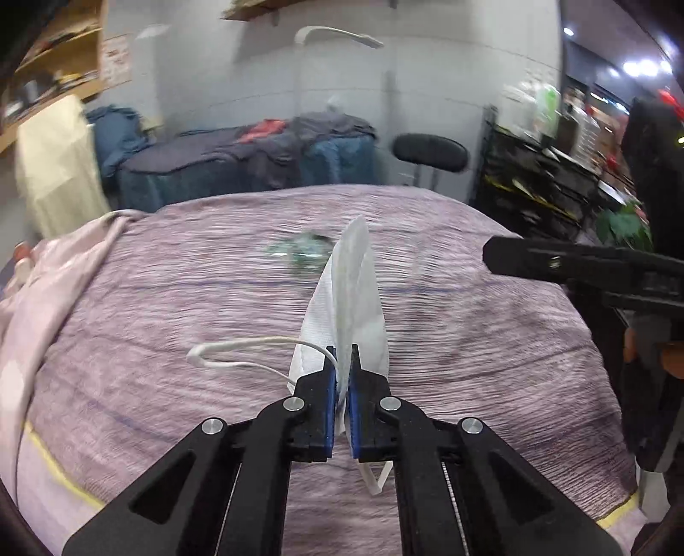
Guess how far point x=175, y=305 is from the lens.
The camera is 9.0 in from point x=175, y=305.
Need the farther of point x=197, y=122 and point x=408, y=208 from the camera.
Farther: point x=197, y=122
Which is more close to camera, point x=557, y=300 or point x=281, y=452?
Pretty sure it's point x=281, y=452.
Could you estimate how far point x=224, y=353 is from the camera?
Depth: 7.3 in.
